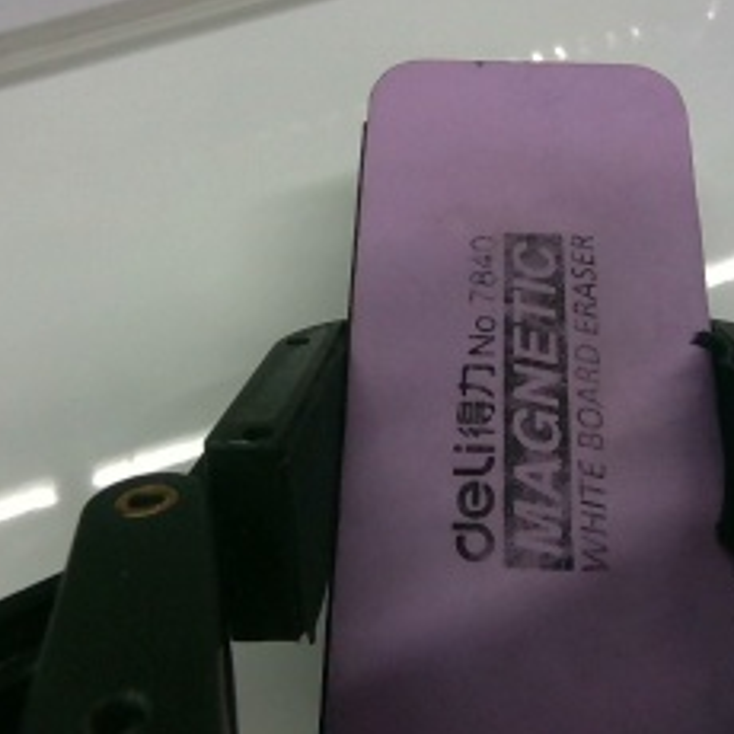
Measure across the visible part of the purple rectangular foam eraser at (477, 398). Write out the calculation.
Actual size ≈ 4.5 cm
Endpoints: (349, 398), (713, 398)
Size in pixels = 713 − 349 = 364 px
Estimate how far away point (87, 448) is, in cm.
13.6
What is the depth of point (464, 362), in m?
0.086
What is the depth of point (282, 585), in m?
0.070
